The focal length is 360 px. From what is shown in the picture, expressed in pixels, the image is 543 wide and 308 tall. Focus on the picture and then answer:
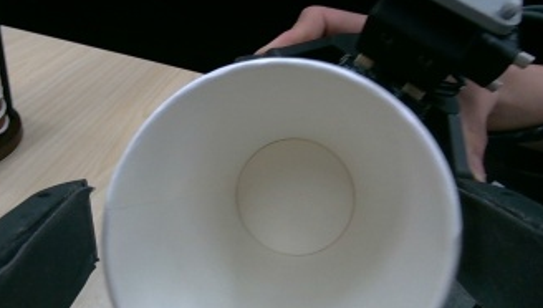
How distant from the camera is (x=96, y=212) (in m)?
0.252

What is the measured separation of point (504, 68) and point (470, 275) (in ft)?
0.343

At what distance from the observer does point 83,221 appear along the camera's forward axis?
3.32 inches

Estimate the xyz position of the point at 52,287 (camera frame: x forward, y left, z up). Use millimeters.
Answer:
(68, 44, -27)

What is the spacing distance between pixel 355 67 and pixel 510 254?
0.124 meters

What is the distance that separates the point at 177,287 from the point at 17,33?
497 mm

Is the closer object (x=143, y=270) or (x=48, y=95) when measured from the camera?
(x=143, y=270)

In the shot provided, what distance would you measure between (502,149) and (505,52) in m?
0.212

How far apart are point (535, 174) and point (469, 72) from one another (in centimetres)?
22.6

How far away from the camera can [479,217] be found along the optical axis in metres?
0.079

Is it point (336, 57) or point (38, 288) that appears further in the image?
point (336, 57)

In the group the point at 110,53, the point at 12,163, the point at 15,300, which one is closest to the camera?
the point at 15,300

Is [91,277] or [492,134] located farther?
[492,134]

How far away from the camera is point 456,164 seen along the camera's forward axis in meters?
0.166

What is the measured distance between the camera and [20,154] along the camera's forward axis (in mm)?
279

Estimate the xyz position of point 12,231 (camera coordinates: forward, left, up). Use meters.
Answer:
(0.060, 0.047, -0.014)

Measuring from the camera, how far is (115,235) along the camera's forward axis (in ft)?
0.289

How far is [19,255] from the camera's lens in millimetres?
58

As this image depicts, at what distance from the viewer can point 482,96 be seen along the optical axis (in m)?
0.205

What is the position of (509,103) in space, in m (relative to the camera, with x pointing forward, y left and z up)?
(0.271, -0.168, 0.036)

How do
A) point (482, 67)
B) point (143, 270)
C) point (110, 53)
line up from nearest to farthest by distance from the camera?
point (143, 270) → point (482, 67) → point (110, 53)

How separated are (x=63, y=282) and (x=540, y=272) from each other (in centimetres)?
9.2

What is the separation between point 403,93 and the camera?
0.175 metres
